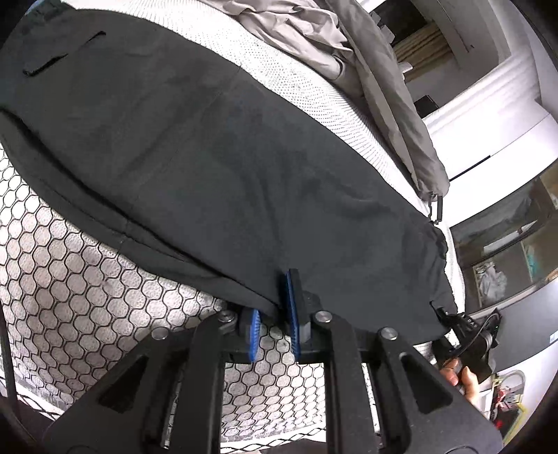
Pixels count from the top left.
Operator: For this image, determine the depth of the point at (369, 71). In metres, please. Roughly is fine.
Robot: Approx. 0.49 m
Operator: Tell me how far it is between the point at (277, 70) and the point at (428, 162). In metres, please. Roughly is fine.
Robot: Approx. 0.55 m
Operator: Of the point at (310, 81) and the point at (428, 162), which has the smaller depth?
Robot: The point at (310, 81)
Operator: What is the depth value of the point at (443, 180)? In metres, please. Roughly is fine.
Robot: Approx. 0.61 m
Operator: From this vantage point, how far off is the point at (277, 70)? In metres, please. Roughly is fine.
Robot: Approx. 0.36 m
Operator: Which sits closer to the camera, the point at (378, 65) or the point at (315, 339), in this frame?
Robot: The point at (315, 339)
